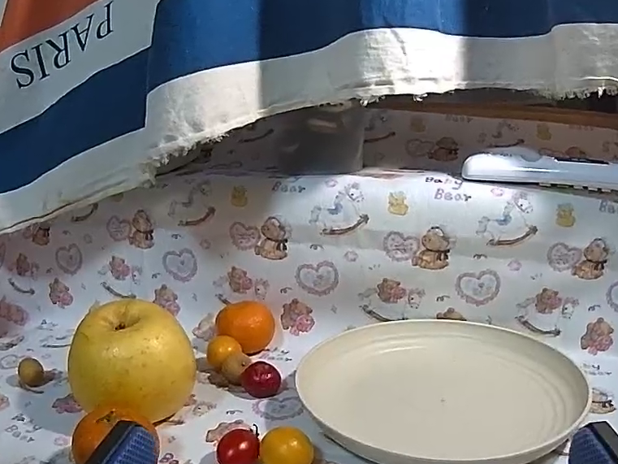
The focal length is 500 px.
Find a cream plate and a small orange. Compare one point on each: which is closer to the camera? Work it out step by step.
Cream plate: pixel (434, 397), depth ≈ 33.4 cm
Small orange: pixel (244, 320), depth ≈ 40.0 cm
Comparison: 33.4 < 40.0
Closer: cream plate
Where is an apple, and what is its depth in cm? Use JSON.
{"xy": [131, 353], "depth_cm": 27.1}
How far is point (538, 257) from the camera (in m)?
0.383
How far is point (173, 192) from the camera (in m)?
0.418
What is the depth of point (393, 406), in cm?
32.5
